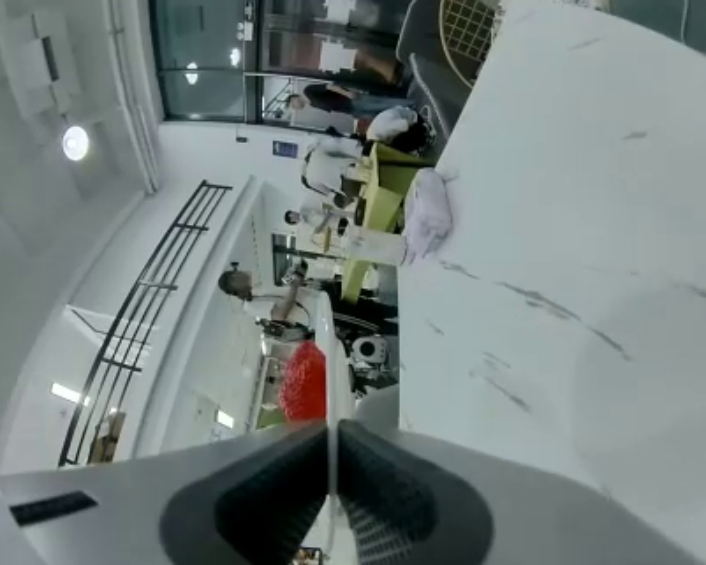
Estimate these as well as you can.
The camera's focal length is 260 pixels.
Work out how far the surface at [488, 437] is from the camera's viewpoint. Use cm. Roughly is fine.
Estimated at 31 cm.
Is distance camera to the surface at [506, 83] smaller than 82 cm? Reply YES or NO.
YES
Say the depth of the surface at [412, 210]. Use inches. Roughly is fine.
That's 22 in.
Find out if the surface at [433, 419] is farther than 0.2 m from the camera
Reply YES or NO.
YES
